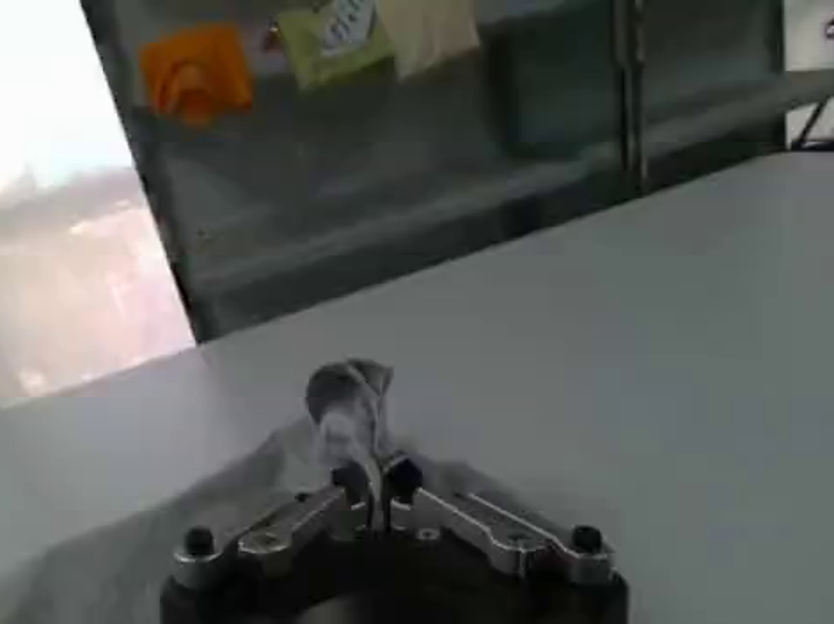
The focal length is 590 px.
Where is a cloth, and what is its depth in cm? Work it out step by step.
Location: (192, 64)
Edges: (147, 90), (245, 64)
Apparent size = sqrt((245 - 147)**2 + (90 - 64)**2) = 101 px
Real size ~ 17.8 cm
Depth = focal length * real size / apparent size = 590 * 17.8 / 101 = 104.0 cm
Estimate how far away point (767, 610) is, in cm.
21.8
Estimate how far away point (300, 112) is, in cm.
146.3
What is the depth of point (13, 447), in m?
0.496
